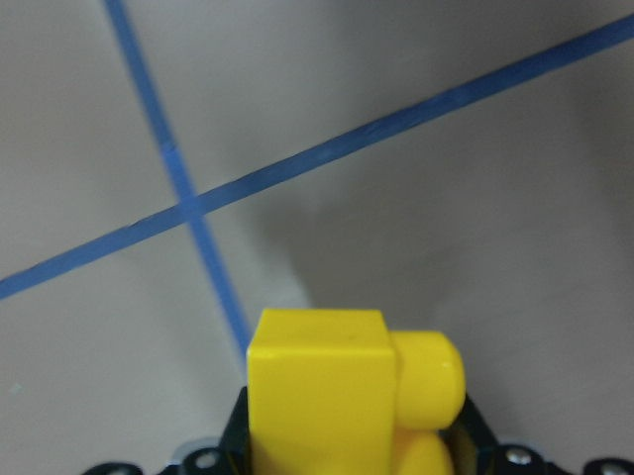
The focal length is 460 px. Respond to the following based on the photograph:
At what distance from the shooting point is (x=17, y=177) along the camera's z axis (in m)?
0.23

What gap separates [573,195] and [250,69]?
16.2 cm

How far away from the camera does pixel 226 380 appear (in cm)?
23.8

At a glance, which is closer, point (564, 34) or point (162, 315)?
point (564, 34)

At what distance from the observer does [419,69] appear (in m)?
0.21

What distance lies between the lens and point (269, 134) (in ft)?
0.72

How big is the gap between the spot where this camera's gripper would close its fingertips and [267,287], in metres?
0.09

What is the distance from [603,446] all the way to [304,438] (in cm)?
18.6

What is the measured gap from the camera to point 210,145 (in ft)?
0.73

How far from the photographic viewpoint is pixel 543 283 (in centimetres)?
22.0

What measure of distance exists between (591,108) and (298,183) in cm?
13.9

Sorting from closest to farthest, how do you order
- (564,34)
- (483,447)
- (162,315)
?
(483,447)
(564,34)
(162,315)

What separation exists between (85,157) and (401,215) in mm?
159

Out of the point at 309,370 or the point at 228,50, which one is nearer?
the point at 309,370

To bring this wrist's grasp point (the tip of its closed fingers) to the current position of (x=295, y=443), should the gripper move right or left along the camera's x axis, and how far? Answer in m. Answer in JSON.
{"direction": "left", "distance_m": 0.019}

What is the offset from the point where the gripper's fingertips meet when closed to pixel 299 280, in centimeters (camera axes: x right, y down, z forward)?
(-2.2, -3.7, 6.8)

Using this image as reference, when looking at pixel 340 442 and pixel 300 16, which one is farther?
pixel 300 16

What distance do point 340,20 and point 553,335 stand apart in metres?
0.18

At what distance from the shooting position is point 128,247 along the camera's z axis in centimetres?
23.2

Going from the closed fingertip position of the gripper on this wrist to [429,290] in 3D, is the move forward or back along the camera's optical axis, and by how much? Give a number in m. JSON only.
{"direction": "forward", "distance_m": 0.063}

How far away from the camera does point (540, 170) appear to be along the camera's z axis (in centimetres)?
21.4

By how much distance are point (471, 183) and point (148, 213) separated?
0.519 ft

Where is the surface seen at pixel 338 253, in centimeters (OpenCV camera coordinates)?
(0.9, 0.7, 22.5)

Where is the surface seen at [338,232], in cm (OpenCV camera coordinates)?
(0.9, -0.4, 22.4)

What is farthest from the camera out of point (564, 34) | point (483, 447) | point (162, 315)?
point (162, 315)

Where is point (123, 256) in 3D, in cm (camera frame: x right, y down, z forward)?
(-9.9, 0.9, 23.3)

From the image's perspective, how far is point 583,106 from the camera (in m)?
0.21
